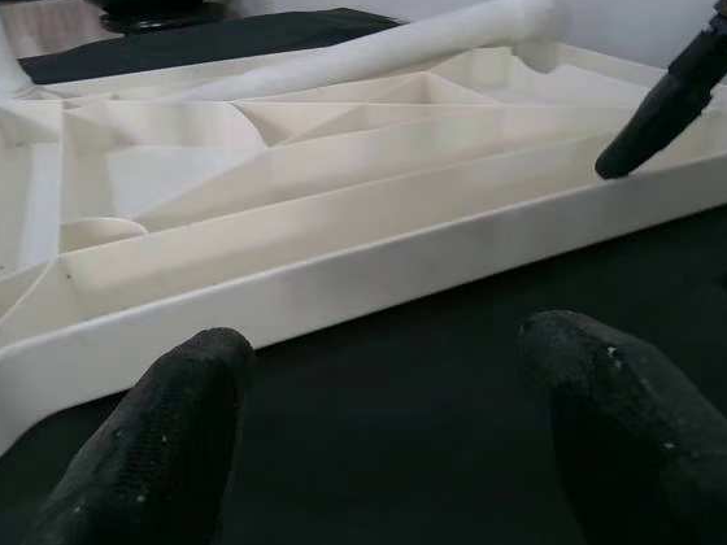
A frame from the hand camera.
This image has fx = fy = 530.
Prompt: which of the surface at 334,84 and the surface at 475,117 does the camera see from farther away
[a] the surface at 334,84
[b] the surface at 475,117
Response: a

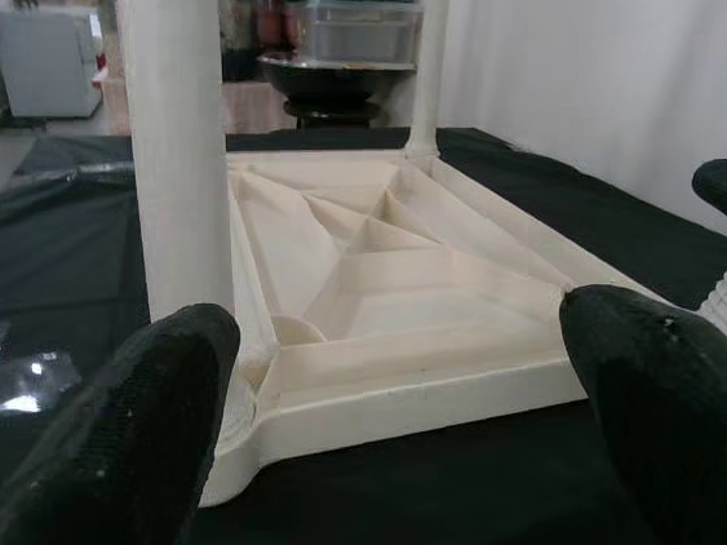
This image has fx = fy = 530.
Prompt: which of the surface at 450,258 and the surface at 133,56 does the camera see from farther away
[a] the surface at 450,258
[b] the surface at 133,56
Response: a

